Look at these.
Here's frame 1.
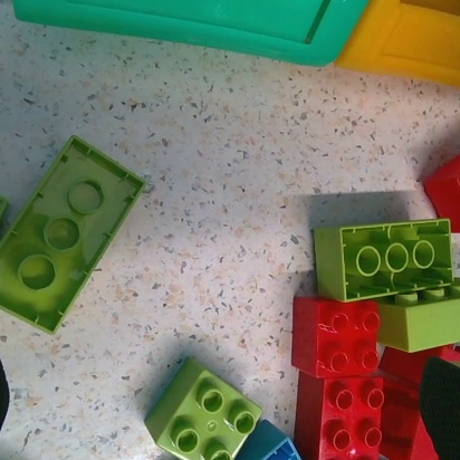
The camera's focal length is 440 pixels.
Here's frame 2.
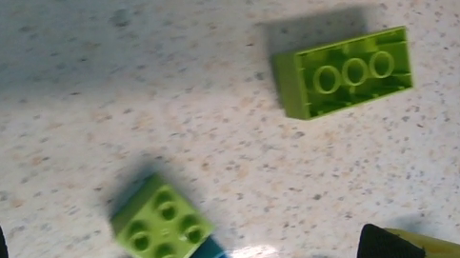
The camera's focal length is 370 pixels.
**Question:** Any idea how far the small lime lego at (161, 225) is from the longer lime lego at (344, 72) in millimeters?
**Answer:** 108

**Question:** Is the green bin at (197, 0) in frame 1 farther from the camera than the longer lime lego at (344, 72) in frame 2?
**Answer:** no

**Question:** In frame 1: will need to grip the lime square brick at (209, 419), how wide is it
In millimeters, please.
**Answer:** 36

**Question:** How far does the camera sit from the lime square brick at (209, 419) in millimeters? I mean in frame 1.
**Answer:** 162

